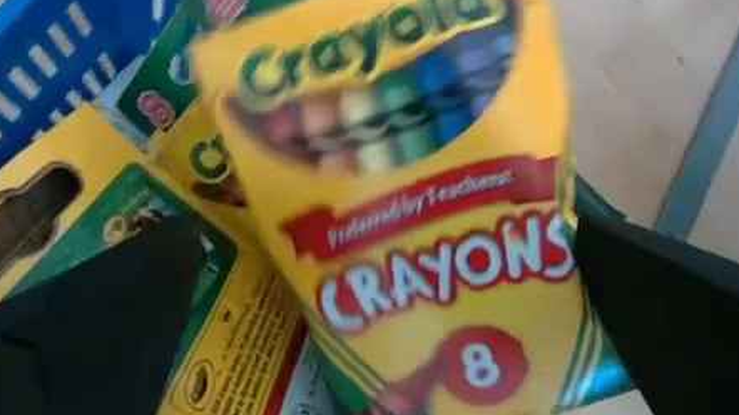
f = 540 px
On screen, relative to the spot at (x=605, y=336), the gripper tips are higher.
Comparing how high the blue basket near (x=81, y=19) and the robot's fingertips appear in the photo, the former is higher.
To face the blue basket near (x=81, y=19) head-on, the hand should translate 7.9 cm left and 3.6 cm up.
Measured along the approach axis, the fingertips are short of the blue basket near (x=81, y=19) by 4.9 cm.
